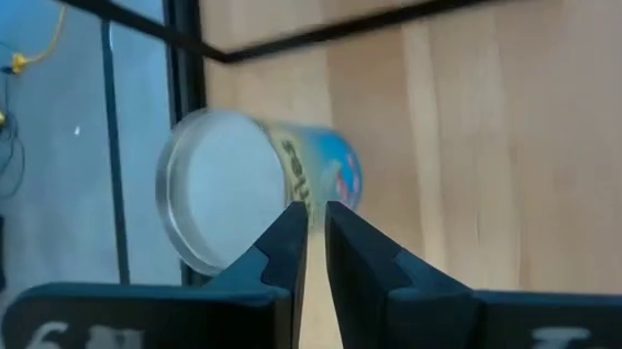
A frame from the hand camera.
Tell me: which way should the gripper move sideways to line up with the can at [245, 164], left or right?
left
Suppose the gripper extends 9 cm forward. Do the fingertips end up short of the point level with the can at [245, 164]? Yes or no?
no
